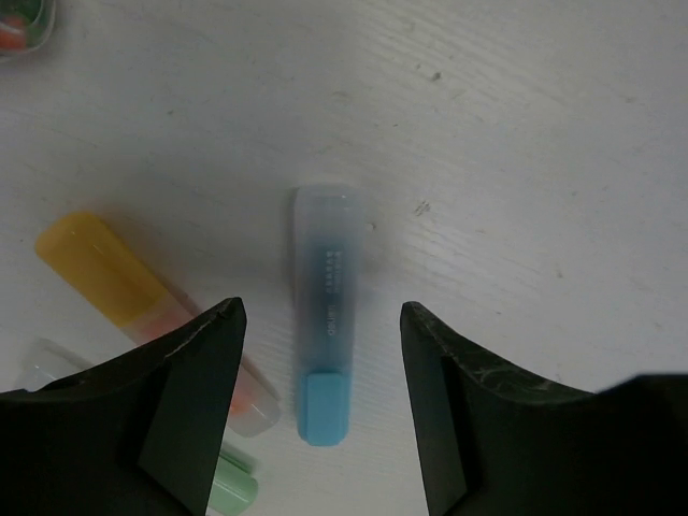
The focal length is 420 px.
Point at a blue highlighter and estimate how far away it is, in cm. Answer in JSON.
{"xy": [328, 210], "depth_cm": 15.5}
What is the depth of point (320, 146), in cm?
14.6
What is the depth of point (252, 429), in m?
0.192
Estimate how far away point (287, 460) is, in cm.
21.4
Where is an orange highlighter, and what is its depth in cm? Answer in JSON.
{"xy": [77, 246], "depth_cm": 14.1}
